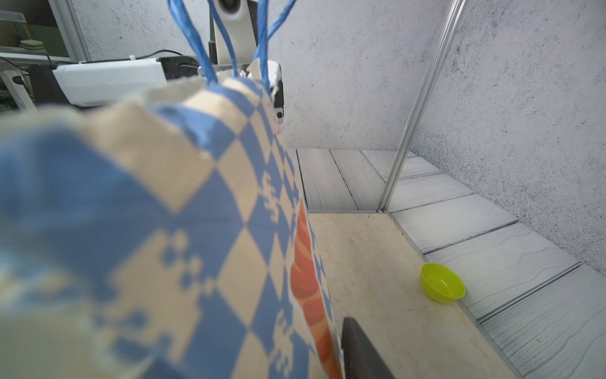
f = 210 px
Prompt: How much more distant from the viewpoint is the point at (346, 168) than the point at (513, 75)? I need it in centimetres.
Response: 33 cm

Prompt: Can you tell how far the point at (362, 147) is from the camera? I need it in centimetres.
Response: 80 cm

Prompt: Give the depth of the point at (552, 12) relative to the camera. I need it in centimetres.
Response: 43 cm

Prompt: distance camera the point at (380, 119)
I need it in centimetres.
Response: 75 cm

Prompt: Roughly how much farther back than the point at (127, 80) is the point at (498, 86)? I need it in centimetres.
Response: 22 cm

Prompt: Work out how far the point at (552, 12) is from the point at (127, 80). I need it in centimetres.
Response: 80 cm

